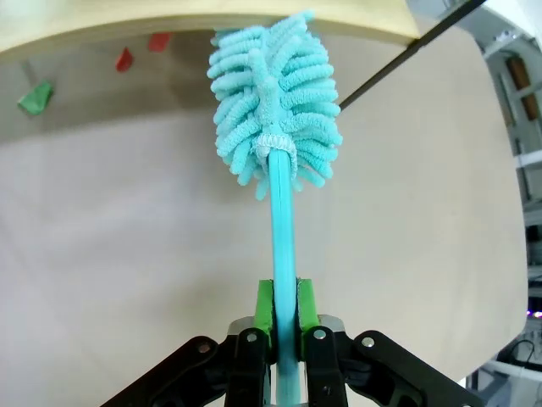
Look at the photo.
Prompt: Does the point at (307, 65) sit beyond the 0.3 m mark from the camera? True or false?
Response: false

Prompt: Find the depth of the teal duster at (274, 103). (in meters) Digits only.
Response: 0.125

Prompt: What's the camera's distance to the point at (165, 348)? (in meters) Digits only.
Response: 0.258

Prompt: Is the point at (284, 66) in front of the point at (188, 112), as seen from the camera? True or false?
Response: true

Prompt: Find the real distance, not the image one, between the point at (165, 348) and the teal duster at (274, 103). (in meters) Digits only.
Response: 0.243

Prompt: Please tell me the depth of the point at (223, 286) as seen from the camera. (in meters) Digits only.
Response: 0.281

Prompt: What is the direct line distance between the point at (307, 65) and the point at (223, 286)? (in meters) Digits only.
Response: 0.213

